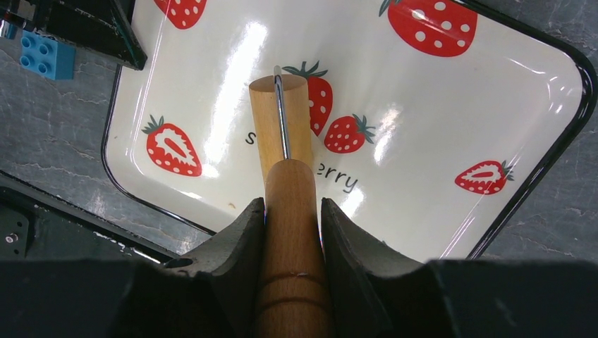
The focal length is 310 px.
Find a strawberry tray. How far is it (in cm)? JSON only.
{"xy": [453, 95], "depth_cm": 24.2}
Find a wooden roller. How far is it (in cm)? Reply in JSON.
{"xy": [293, 304], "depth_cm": 9.2}
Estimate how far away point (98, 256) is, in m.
0.349
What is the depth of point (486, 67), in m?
0.232
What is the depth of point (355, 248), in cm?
8.5
